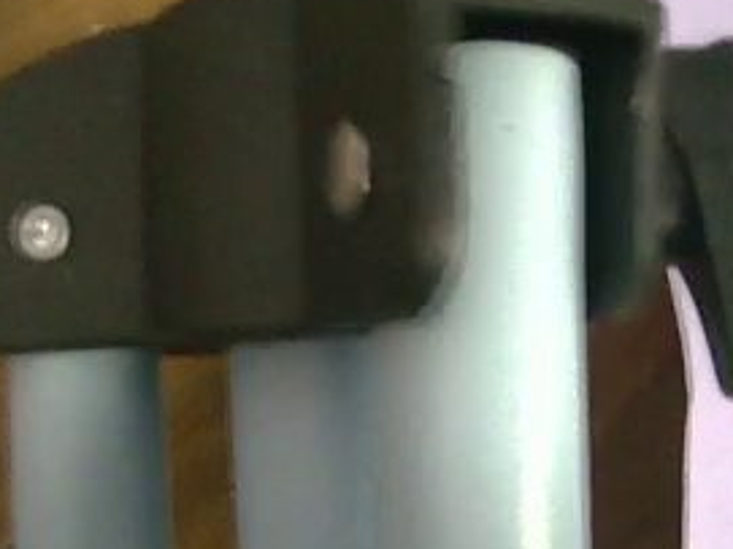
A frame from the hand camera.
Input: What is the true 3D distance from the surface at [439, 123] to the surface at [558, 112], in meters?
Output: 0.011 m
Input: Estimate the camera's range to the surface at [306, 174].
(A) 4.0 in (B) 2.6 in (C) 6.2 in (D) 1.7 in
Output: B
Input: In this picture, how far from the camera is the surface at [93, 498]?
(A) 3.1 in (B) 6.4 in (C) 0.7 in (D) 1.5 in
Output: A
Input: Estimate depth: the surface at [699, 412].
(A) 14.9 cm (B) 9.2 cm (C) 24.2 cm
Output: A
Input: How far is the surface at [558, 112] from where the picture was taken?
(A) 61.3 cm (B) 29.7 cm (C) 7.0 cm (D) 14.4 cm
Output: C
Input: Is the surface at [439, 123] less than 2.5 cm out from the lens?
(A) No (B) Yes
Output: A
